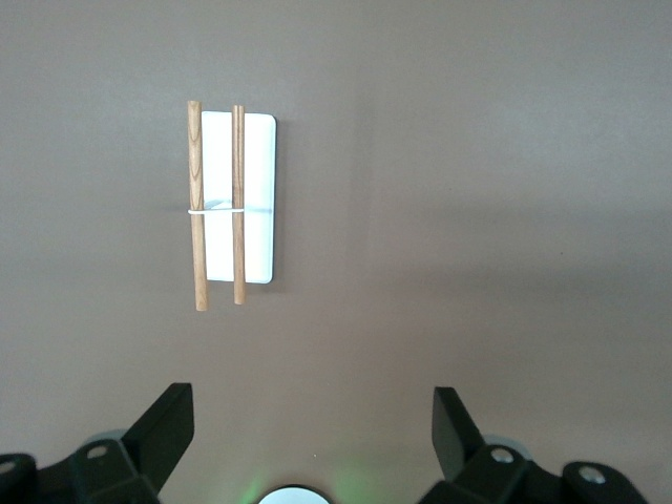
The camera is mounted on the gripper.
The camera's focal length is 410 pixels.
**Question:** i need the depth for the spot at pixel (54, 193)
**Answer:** about 590 mm

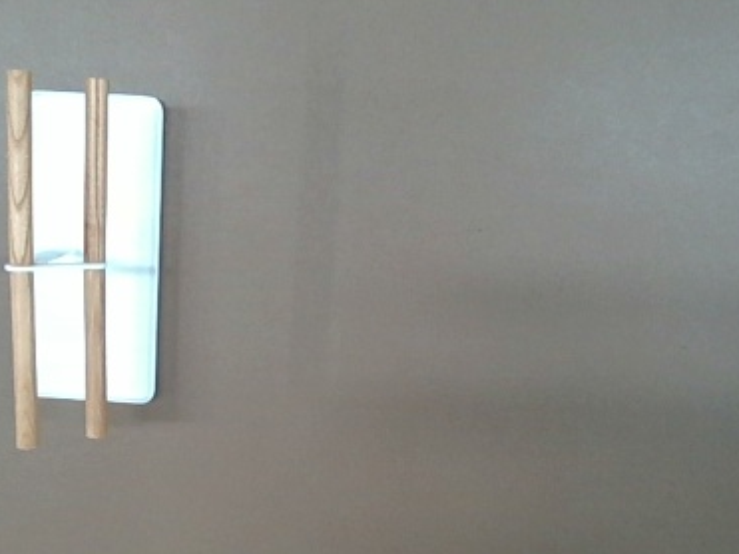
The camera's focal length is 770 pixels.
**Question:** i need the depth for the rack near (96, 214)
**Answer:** about 499 mm

